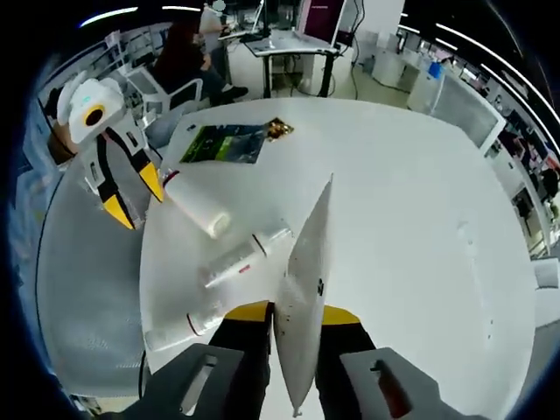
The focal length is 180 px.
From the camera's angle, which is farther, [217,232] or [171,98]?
[171,98]

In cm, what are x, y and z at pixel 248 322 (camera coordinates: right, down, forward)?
(-2.1, 5.0, 7.8)

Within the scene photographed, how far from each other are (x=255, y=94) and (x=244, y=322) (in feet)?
6.118

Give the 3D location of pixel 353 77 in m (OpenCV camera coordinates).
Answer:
(1.087, -2.479, 2.400)

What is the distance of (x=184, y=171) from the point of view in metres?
0.287

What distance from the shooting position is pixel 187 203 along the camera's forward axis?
0.708 ft

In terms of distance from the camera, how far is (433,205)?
286mm

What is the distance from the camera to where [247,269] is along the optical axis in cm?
20.4

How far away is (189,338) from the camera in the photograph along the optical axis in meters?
0.151

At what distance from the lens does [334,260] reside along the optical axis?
229mm

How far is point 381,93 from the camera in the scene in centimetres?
218.5

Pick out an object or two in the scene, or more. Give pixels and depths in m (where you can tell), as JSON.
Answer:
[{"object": "wide tube", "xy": [197, 208], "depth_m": 0.211}, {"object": "packet", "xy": [222, 143], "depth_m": 0.318}, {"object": "flat white tube", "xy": [306, 271]}]

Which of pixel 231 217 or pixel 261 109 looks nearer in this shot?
pixel 231 217

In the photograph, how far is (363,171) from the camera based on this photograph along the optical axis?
0.306 meters

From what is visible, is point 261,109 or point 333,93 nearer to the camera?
point 261,109

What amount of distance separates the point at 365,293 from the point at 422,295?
10.0 cm

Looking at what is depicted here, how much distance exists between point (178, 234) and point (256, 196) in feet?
0.429

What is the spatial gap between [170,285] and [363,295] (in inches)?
9.96
